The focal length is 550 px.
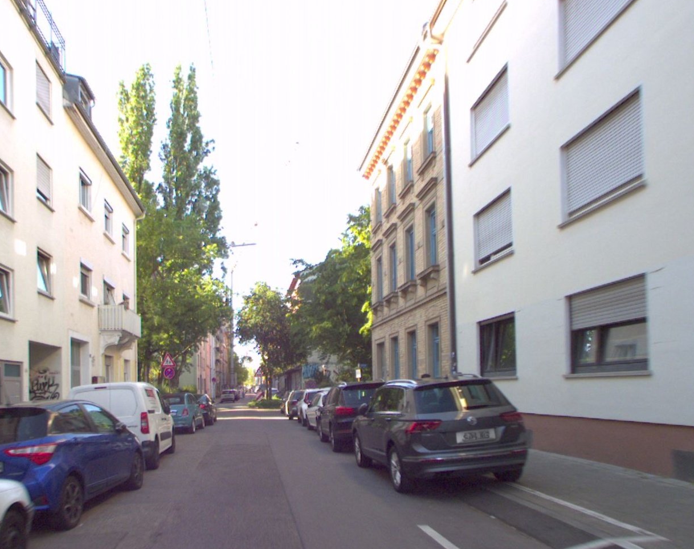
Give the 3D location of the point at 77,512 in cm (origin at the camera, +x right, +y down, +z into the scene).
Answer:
(-314, 270, 568)

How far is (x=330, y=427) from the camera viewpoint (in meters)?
13.5

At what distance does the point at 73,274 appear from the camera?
1840cm

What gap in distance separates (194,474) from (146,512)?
3.29m

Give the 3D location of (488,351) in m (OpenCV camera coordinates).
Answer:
(3.46, 2.00, 14.80)

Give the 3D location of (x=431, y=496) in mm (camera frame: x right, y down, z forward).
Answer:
(1200, 3154, 7888)

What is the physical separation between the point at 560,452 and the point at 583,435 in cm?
81

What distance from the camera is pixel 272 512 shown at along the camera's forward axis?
6.63 m

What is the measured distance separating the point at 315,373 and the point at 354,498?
4384cm

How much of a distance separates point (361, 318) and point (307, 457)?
22033mm

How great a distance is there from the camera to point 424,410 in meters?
7.77

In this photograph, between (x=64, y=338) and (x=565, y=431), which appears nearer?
(x=565, y=431)

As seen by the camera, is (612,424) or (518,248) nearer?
(612,424)

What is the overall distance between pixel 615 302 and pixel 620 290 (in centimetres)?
21

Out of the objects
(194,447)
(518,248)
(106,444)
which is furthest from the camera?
(194,447)

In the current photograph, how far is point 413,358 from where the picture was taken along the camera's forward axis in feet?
68.5

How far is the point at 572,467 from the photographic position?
9576 millimetres

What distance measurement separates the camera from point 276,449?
531 inches

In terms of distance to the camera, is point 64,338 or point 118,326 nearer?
point 64,338

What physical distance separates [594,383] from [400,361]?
475 inches

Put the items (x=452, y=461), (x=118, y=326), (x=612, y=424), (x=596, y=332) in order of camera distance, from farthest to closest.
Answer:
(x=118, y=326)
(x=596, y=332)
(x=612, y=424)
(x=452, y=461)

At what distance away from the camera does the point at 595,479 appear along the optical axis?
334 inches

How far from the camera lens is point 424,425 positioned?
7638 millimetres
